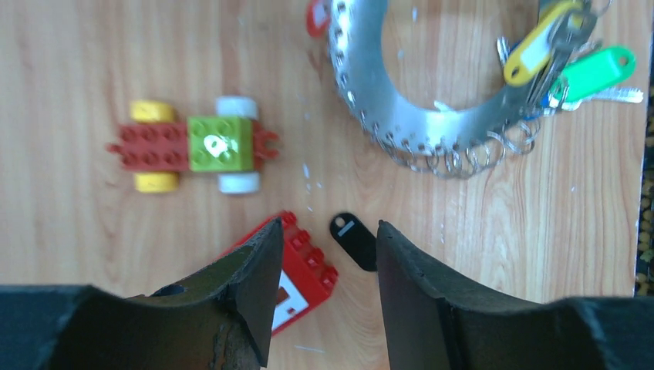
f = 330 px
Looking down the gripper's axis, how far ahead of the tips is the green key tag?
A: 9.9 cm B: 14.4 cm C: 6.8 cm D: 20.9 cm
A
What left-right shift would put the TCP in line with the green key tag?
A: 16.4 cm to the right B: 16.4 cm to the left
A
